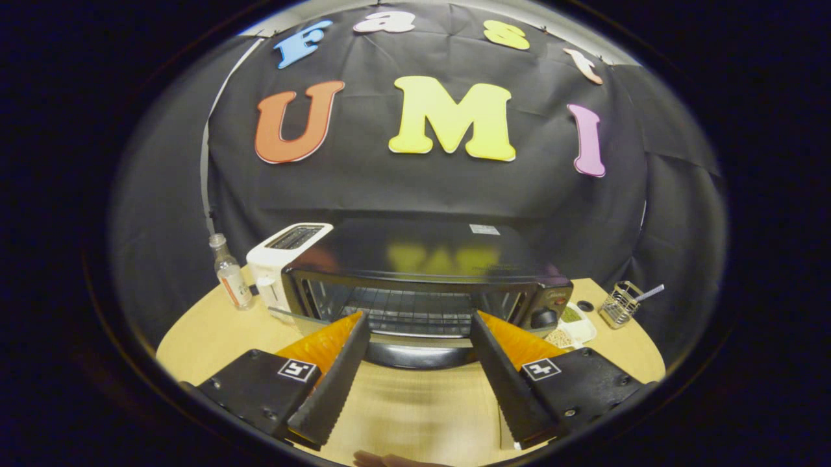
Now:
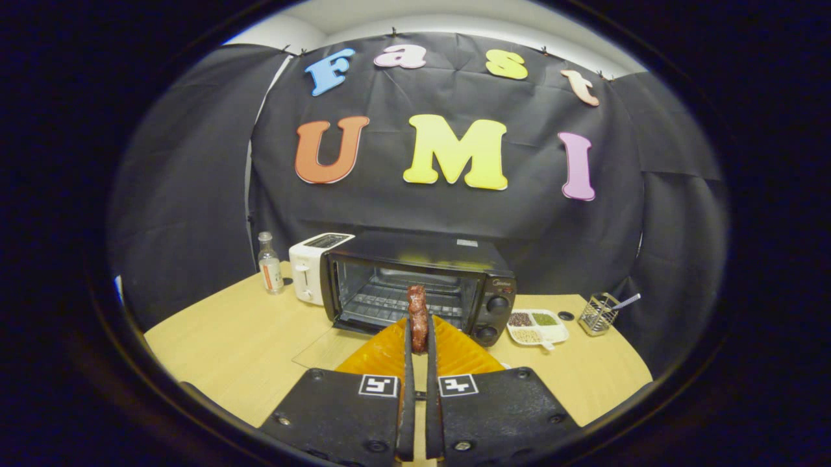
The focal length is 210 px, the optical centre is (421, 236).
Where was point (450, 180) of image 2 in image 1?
[448, 149]
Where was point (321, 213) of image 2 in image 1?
[289, 198]
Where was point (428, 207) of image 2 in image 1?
[422, 182]
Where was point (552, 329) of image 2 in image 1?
[578, 325]
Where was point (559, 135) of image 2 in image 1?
[568, 106]
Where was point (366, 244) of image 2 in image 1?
[348, 242]
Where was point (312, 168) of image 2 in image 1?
[275, 145]
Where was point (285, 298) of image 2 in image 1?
[258, 312]
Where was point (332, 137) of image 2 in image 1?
[299, 108]
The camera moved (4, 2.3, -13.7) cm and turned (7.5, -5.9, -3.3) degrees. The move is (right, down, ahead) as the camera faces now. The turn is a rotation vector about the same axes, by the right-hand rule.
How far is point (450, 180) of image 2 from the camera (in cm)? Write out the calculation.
In image 1: (448, 149)
Lens distortion: too large to triangulate
Depth ≈ 64.8 cm
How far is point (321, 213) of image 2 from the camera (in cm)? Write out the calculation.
In image 1: (289, 198)
Lens distortion: too large to triangulate
Depth ≈ 68.9 cm
